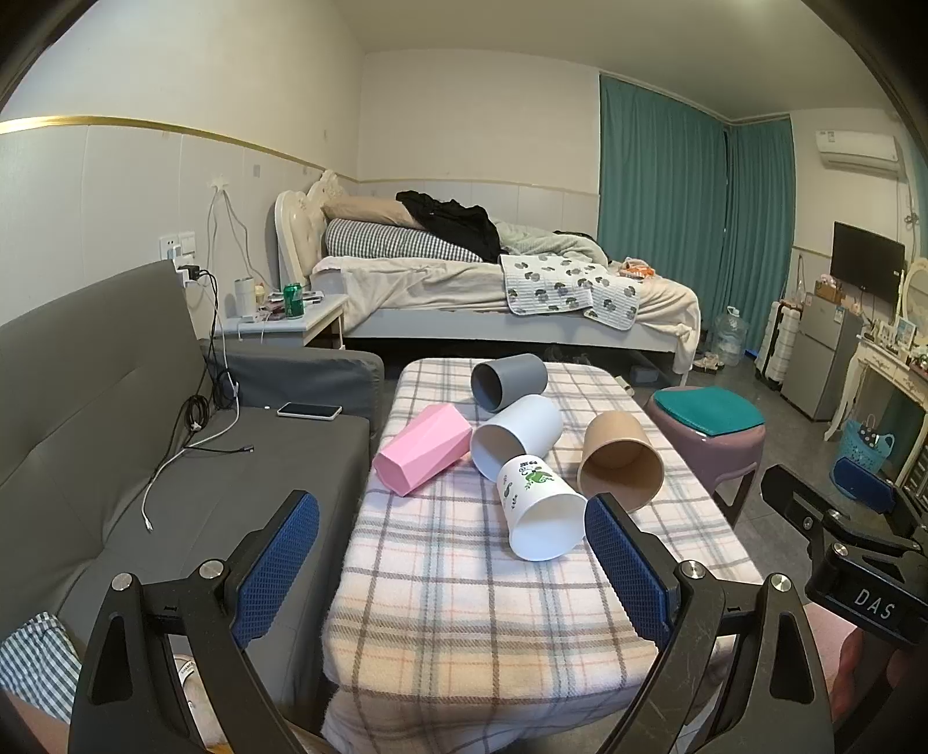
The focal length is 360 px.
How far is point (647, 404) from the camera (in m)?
0.692
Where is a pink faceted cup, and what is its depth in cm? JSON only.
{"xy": [421, 456], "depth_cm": 33.9}
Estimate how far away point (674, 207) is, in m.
2.589
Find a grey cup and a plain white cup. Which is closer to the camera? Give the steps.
Grey cup: pixel (509, 380), depth ≈ 48.2 cm
Plain white cup: pixel (517, 432), depth ≈ 33.9 cm
Comparison: 33.9 < 48.2
Closer: plain white cup
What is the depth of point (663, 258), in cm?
282.4
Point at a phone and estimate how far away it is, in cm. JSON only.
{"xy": [309, 410], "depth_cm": 86.5}
